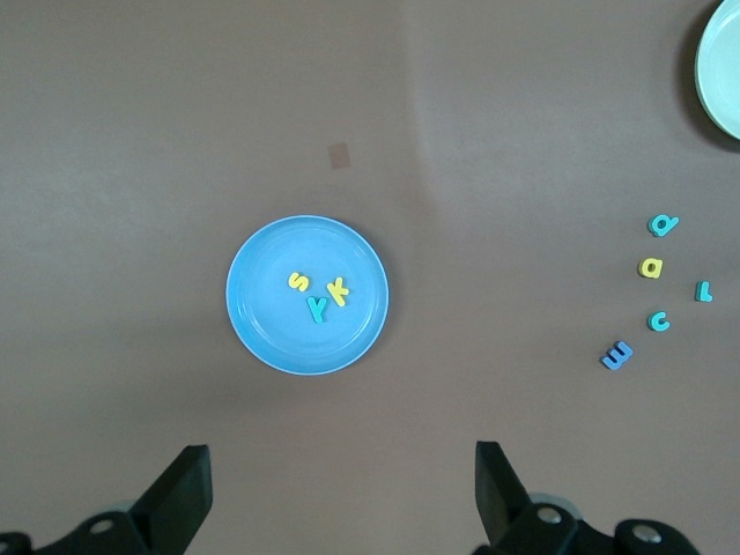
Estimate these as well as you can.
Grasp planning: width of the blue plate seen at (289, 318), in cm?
about 19.7 cm

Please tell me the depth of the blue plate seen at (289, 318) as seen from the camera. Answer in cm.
about 56.6 cm

